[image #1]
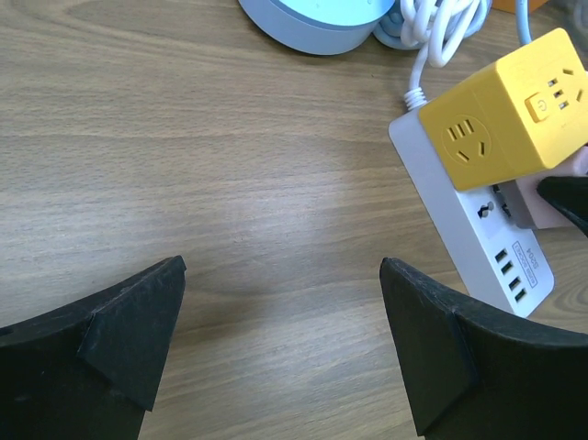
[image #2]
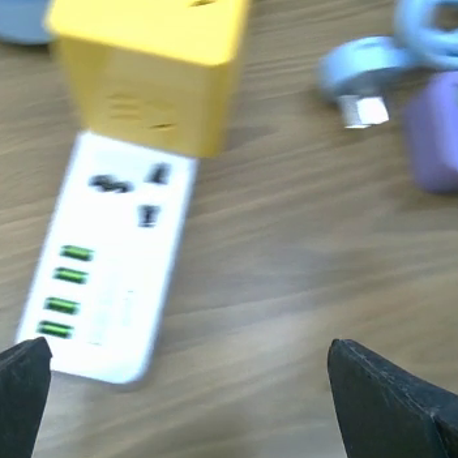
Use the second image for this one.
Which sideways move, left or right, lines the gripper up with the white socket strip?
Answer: left
